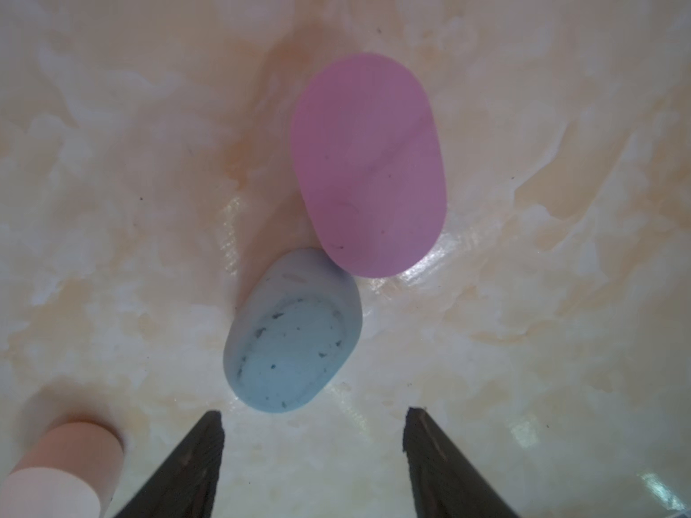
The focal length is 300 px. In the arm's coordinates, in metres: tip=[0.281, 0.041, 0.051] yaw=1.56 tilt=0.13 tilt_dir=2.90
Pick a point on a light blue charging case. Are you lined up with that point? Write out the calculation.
Light blue charging case: at (293, 332)
Going straight down, the gripper lands at: (312, 400)
Gap right in the image ~ -0.006 m
Gap up in the image ~ 0.026 m
Image right, in the arm's axes = (cos(yaw), sin(yaw)) = (cos(1.56), sin(1.56)) = (0.011, 1.000)
Image up, in the arm's axes = (-sin(yaw), cos(yaw)) = (-1.000, 0.011)
Move = gap right * image right + gap up * image up = -0.006 * (0.011, 1.000) + 0.026 * (-1.000, 0.011) = (-0.026, -0.006) m
New position = tip + move = (0.281, 0.041) + (-0.026, -0.006) = (0.255, 0.035) m
Distance to move = sqrt((-0.026)**2 + (-0.006)**2) = 0.027 m
Lined up (within 0.02 m)? 0.027 >= 0.02, so no
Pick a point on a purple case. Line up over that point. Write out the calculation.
Purple case: at (367, 167)
Going straight down, the gripper lands at: (312, 400)
Gap right in the image ~ 0.015 m
Gap up in the image ~ 0.073 m
Image right, in the arm's axes = (cos(yaw), sin(yaw)) = (cos(1.56), sin(1.56)) = (0.011, 1.000)
Image up, in the arm's axes = (-sin(yaw), cos(yaw)) = (-1.000, 0.011)
Move = gap right * image right + gap up * image up = 0.015 * (0.011, 1.000) + 0.073 * (-1.000, 0.011) = (-0.073, 0.016) m
New position = tip + move = (0.281, 0.041) + (-0.073, 0.016) = (0.208, 0.057) m
Distance to move = sqrt((-0.073)**2 + 0.016**2) = 0.075 m
Lined up before the move (within 0.02 m)? 0.075 >= 0.02, so no
